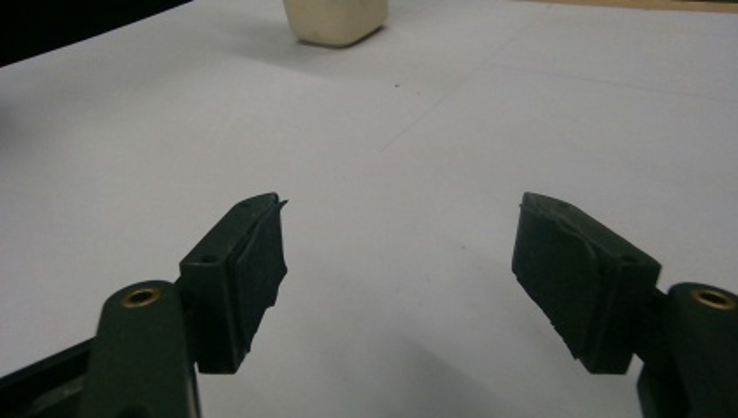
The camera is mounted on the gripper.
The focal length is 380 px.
[request] i need the depth for the spot at pixel [406, 155]
Reply in plain English.
[reply] The image puts the spot at pixel [406, 155] at a depth of 21.6 cm.
[request] How far does the camera sit from the spot at pixel [651, 68]? Reply in plain English.
[reply] The distance from the camera to the spot at pixel [651, 68] is 25.0 cm.
[request] Not the pixel distance, the real one: how far is the spot at pixel [503, 244] from the spot at pixel [335, 225]? Reply in plain English.
[reply] The distance separating the spot at pixel [503, 244] and the spot at pixel [335, 225] is roughly 7.7 cm.
[request] Which lies at the greater depth: the spot at pixel [503, 244] or the spot at pixel [556, 347]? Reply in plain English.
[reply] Between the spot at pixel [556, 347] and the spot at pixel [503, 244], the one that lies farther from the camera is the spot at pixel [503, 244].
[request] If you stretched a string from the spot at pixel [651, 68] straight to the spot at pixel [72, 307], how long would it be? Reply in plain English.
[reply] The segment joining the spot at pixel [651, 68] and the spot at pixel [72, 307] has a length of 35.8 cm.
[request] From the camera, how far is the spot at pixel [486, 84]? Reply in plain English.
[reply] The range from the camera to the spot at pixel [486, 84] is 26.5 cm.
